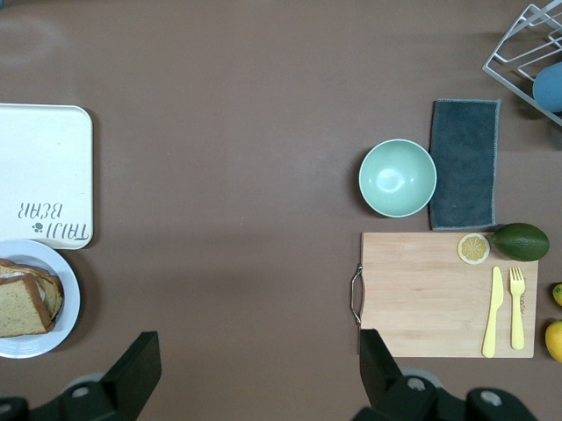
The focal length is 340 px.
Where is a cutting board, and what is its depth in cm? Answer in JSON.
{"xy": [426, 298], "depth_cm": 63.0}
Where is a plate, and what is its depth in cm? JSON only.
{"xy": [24, 252], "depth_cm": 61.0}
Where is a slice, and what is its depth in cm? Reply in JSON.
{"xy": [24, 315], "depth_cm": 58.3}
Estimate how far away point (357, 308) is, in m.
0.637
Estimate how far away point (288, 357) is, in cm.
64.7
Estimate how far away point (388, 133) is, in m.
0.620
